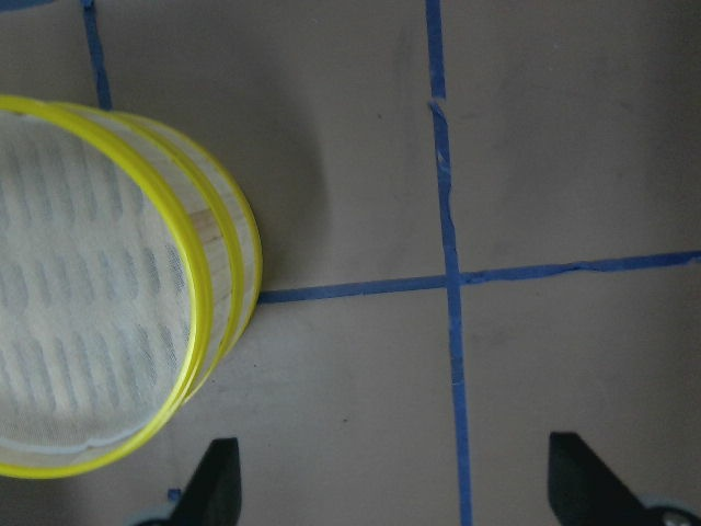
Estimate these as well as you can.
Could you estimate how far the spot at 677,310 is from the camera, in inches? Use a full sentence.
Looking through the camera, the spot at 677,310 is about 15.1 in away.
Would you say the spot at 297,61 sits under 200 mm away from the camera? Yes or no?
no
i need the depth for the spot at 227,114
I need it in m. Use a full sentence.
The camera is separated from the spot at 227,114 by 0.373 m.
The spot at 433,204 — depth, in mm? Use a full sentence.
From the lens, the spot at 433,204 is about 377 mm away.
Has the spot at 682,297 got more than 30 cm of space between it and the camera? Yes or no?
yes
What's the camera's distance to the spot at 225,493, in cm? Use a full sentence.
From the viewpoint of this photo, the spot at 225,493 is 12.9 cm away.
